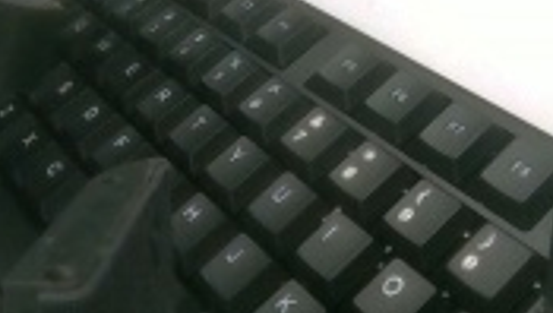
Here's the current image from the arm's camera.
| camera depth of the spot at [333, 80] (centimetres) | 18.6 |
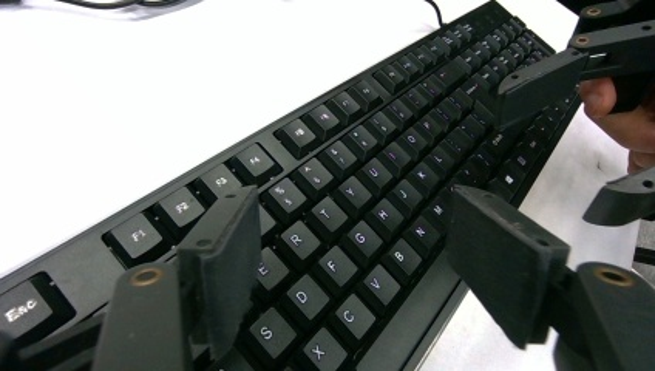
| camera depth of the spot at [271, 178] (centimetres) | 15.7 |
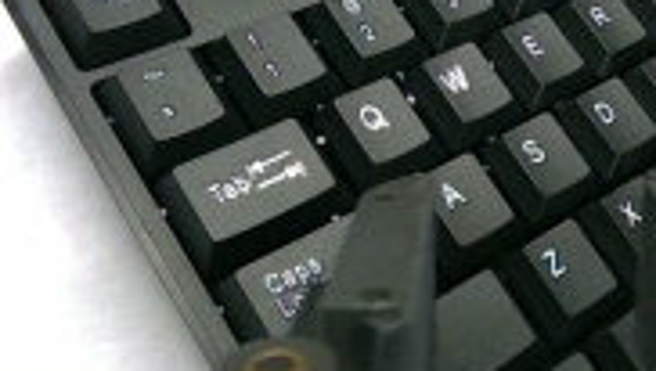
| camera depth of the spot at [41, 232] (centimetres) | 14.0 |
